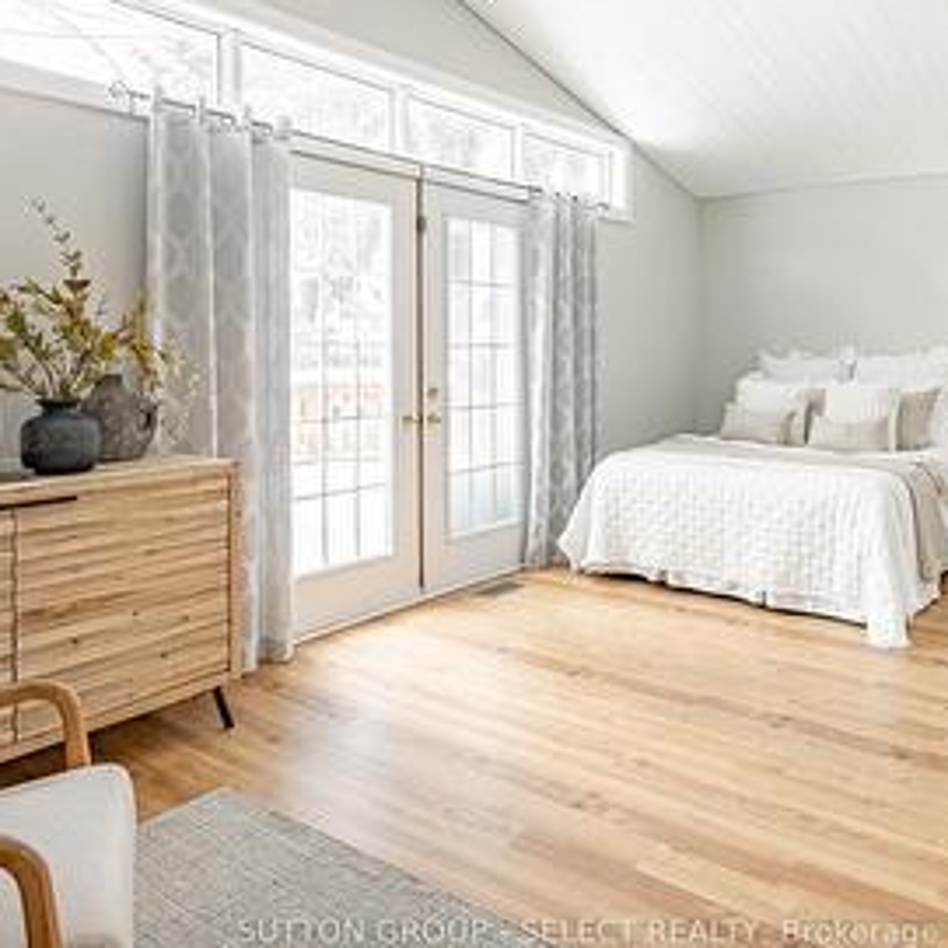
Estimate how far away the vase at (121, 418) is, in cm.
277.5
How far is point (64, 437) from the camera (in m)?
2.53
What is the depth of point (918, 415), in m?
5.21
